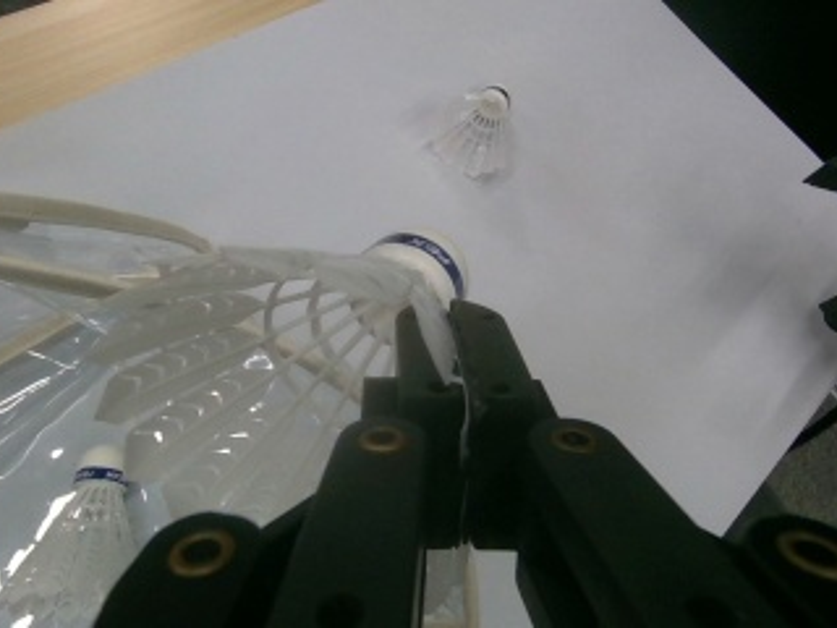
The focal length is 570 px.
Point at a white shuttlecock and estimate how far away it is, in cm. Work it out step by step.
Pixel: (472, 145)
Opposite edges: (459, 166), (508, 101)
Apparent size = √((508 − 459)² + (166 − 101)²) = 81 px
Physical size ≈ 6.4 cm
Depth = focal length × physical size / apparent size = 570 × 6.4 / 81 = 45.0 cm
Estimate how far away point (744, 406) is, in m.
0.424
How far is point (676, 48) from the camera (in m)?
0.541
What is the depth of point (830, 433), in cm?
130.3
